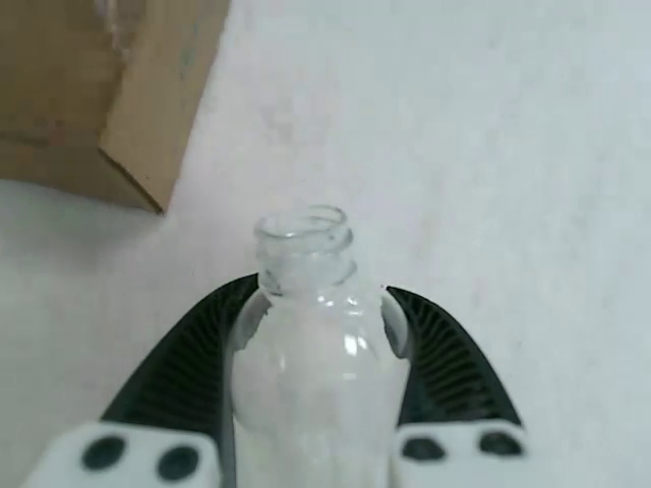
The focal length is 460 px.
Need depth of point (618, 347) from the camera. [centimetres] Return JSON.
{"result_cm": 18.8}
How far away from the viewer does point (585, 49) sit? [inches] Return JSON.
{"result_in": 9.3}
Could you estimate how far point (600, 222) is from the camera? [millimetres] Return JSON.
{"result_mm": 204}
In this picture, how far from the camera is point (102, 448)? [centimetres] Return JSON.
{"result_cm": 7.5}
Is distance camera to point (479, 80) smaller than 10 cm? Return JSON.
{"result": false}
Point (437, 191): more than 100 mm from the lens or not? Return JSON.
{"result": true}
